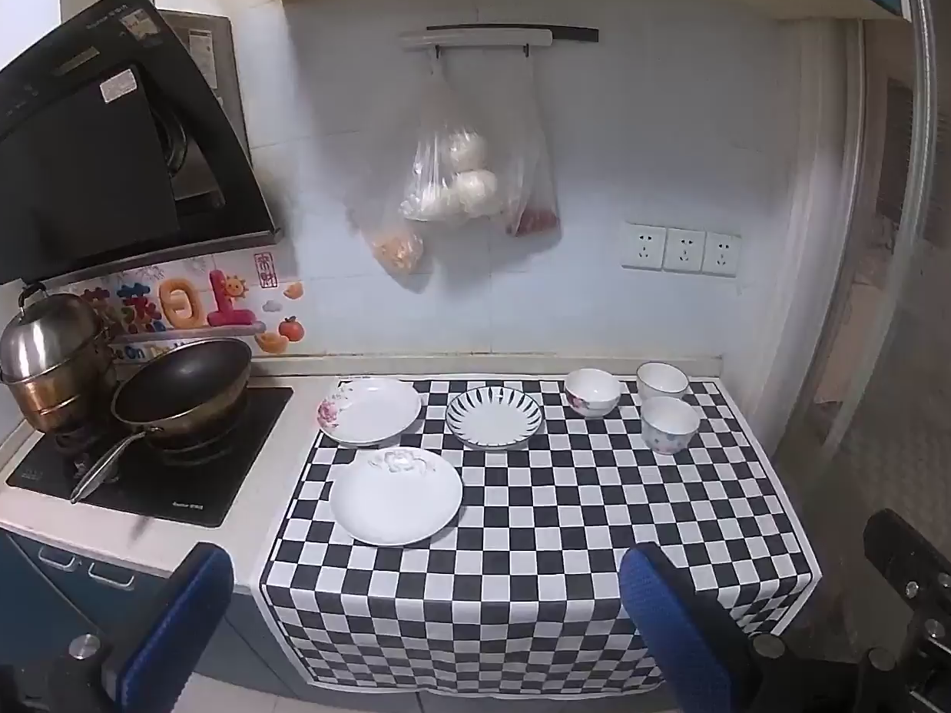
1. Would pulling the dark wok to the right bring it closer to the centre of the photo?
yes
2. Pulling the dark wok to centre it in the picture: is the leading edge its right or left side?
right
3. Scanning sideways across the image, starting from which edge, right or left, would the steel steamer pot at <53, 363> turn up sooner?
left
